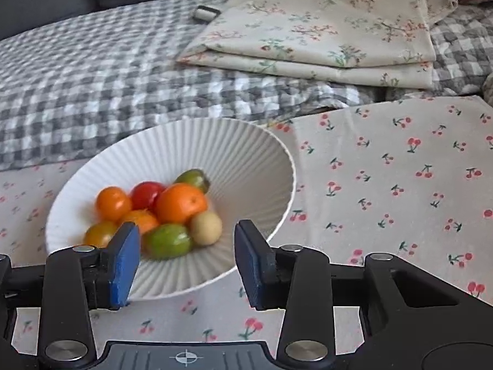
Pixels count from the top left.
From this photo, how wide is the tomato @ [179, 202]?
I'd say 1.6 in.
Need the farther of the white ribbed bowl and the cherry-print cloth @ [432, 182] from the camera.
That would be the white ribbed bowl.
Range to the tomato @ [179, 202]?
Its depth is about 12.8 in.
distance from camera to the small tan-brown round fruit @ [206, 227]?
That's 11.9 in.
